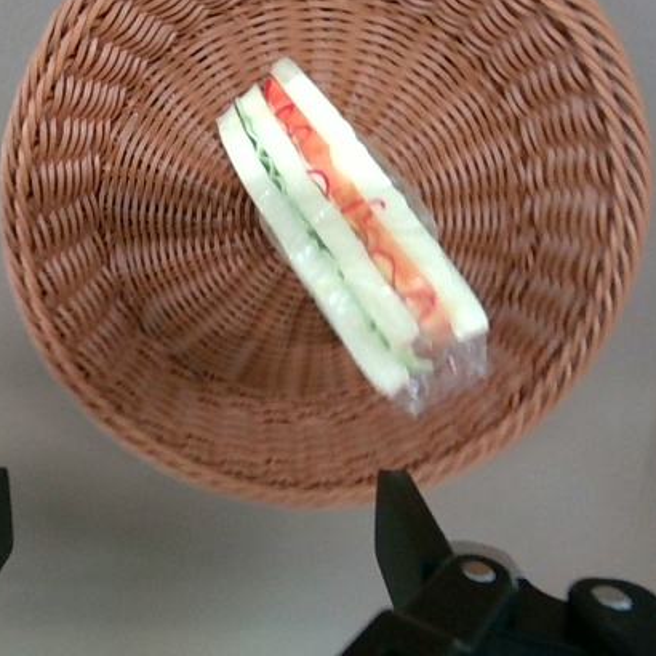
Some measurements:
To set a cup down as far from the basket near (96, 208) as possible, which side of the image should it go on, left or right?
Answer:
right
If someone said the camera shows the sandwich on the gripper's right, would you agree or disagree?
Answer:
agree
